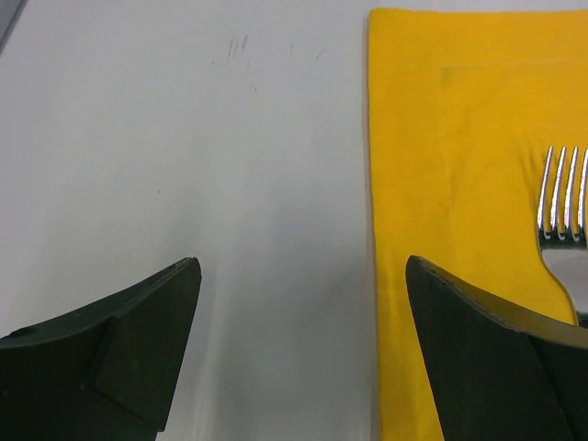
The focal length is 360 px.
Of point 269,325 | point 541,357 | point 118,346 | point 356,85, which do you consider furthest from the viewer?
point 356,85

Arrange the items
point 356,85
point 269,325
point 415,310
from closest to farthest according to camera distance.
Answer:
1. point 415,310
2. point 269,325
3. point 356,85

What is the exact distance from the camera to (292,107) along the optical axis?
21.9cm

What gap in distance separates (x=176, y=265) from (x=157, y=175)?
91 mm

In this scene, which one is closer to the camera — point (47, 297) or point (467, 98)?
point (47, 297)

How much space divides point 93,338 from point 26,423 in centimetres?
1.8

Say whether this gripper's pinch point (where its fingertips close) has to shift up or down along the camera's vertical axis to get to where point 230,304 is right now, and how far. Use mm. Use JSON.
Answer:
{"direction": "down", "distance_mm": 22}

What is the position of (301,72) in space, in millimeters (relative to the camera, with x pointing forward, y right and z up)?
(229, 2, 95)

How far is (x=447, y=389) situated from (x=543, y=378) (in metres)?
0.048

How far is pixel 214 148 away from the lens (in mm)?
211

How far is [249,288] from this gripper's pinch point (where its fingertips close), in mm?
43

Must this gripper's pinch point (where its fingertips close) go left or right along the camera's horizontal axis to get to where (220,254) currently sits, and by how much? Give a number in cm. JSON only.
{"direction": "left", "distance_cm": 4.1}

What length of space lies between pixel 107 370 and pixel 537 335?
0.301 feet

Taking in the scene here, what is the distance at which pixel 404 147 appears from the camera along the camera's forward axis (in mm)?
204

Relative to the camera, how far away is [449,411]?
0.344 feet

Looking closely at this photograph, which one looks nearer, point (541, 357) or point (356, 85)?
point (541, 357)

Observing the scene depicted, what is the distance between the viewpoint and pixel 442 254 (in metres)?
0.180

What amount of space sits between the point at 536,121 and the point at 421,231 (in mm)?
100

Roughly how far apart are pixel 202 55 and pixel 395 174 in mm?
151

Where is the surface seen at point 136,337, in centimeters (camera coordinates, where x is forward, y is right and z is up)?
(9.5, -4.3, -3.1)

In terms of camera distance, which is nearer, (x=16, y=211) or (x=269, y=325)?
(x=269, y=325)

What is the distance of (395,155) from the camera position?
202mm

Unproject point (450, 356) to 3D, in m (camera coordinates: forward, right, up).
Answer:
(0.104, 0.044, -0.039)

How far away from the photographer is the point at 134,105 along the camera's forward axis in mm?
227

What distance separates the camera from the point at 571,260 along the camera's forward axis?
175mm

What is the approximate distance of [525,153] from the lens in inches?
7.83

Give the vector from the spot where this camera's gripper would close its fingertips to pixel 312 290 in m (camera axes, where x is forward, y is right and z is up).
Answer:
(0.029, 0.006, -0.015)
